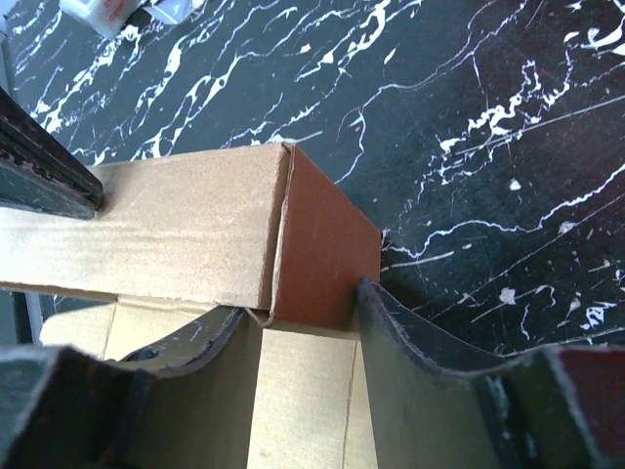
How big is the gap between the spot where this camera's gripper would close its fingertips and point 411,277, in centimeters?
5.2

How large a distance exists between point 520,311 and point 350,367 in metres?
0.077

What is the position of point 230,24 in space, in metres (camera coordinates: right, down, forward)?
(-0.063, -0.158, 0.281)

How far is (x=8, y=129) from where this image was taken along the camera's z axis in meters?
0.110

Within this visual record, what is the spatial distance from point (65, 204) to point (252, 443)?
135 mm

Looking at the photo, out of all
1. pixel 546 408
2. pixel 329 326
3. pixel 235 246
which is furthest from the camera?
pixel 329 326

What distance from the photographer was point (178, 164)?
0.127m

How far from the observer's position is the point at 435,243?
17.5 cm

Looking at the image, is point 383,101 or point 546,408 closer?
point 546,408

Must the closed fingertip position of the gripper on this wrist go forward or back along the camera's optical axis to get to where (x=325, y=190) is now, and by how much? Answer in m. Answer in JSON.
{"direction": "back", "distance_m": 0.018}

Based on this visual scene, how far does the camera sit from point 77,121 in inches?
13.31

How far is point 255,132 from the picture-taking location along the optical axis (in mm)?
241

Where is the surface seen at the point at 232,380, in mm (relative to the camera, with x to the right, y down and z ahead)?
(-19, 33, 88)

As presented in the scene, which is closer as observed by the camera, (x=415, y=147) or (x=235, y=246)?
(x=235, y=246)

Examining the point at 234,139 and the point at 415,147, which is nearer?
the point at 415,147

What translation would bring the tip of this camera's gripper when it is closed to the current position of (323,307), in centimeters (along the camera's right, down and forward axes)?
(0.4, 0.4, -2.1)

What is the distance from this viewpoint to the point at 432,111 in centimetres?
19.3

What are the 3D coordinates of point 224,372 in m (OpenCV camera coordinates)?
(-0.019, 0.028, 0.080)

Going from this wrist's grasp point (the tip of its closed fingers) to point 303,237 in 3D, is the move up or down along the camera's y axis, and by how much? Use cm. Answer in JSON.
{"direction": "up", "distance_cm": 2.0}

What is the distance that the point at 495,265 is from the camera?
0.530ft

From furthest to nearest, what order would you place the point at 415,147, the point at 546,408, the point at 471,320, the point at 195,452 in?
the point at 415,147
the point at 471,320
the point at 195,452
the point at 546,408

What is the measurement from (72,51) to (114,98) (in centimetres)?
11.2

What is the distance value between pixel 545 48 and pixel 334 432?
20.2 cm

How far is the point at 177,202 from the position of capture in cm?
12.3

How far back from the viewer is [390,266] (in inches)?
7.13

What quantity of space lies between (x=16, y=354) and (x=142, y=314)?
222mm

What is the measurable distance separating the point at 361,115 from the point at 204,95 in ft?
0.416
